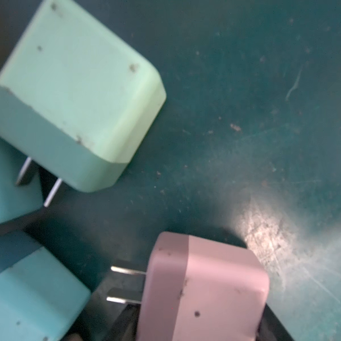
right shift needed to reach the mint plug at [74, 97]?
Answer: Nope.
